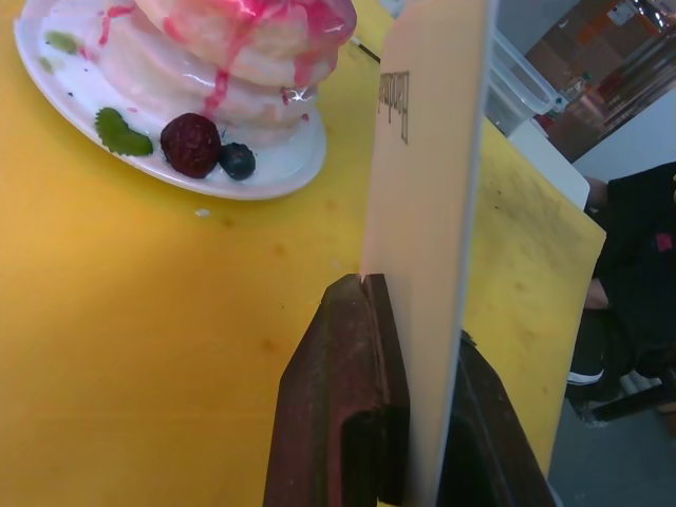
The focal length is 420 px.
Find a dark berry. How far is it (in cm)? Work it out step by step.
Location: (191, 139)
Endpoints: (171, 166), (213, 124)
Size in the image = sqrt((213 - 171)^2 + (166 - 124)^2) = 59 px
Physical size: about 1.9 cm
Depth = focal length * physical size / size in the image = 420 * 1.9 / 59 = 13.5 cm
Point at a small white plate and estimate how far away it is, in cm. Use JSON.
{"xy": [78, 92], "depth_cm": 13.0}
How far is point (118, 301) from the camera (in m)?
0.113
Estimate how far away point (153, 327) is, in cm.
11.4
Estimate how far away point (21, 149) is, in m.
0.123
